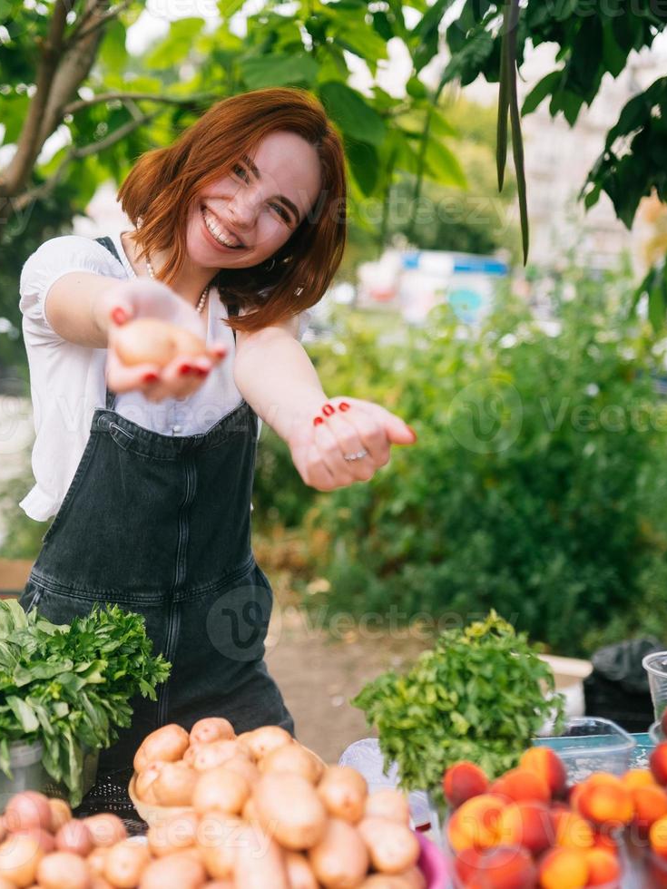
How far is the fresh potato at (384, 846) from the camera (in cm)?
110.2
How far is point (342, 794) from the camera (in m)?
1.147
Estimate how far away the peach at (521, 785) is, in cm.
112.1
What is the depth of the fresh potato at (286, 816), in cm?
107.1
